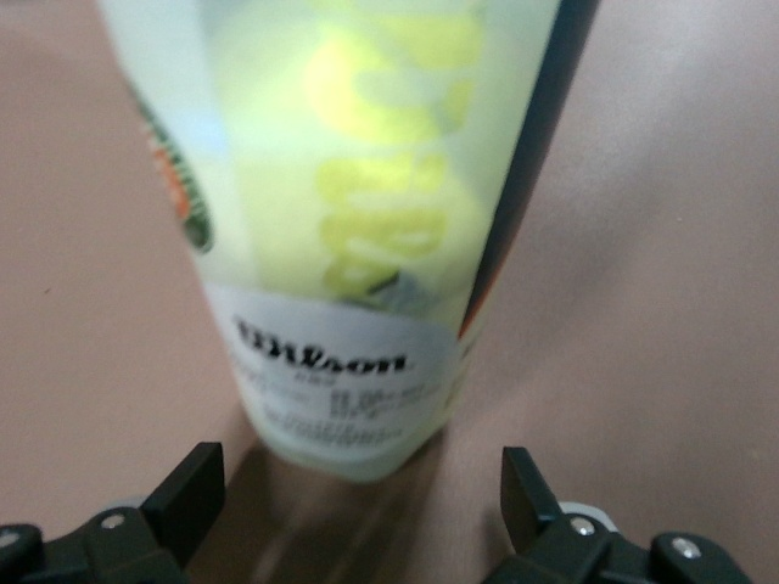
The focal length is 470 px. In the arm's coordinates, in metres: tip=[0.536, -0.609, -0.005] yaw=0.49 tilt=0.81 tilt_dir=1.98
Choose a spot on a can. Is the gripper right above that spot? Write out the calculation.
Can: pixel (330, 353)
Going straight down, the gripper lands at: (363, 475)
Offset right in the image ≈ -0.007 m
Offset up in the image ≈ -0.010 m, ignoring height (the point only appears above the landing spot because of the viewpoint)
Image right, in the arm's axes = (cos(yaw), sin(yaw)) = (cos(0.49), sin(0.49)) = (0.882, 0.471)
Image up, in the arm's axes = (-sin(yaw), cos(yaw)) = (-0.471, 0.882)
Move = offset right * image right + offset up * image up = -0.007 * (0.882, 0.471) + (-0.010) * (-0.471, 0.882) = (-0.001, -0.012) m
New position = tip + move = (0.536, -0.609) + (-0.001, -0.012) = (0.535, -0.621) m
Length of the move = sqrt((-0.001)^2 + (-0.012)^2) = 0.012 m
Lined up (within 0.02 m)? 0.012 < 0.02, so yes
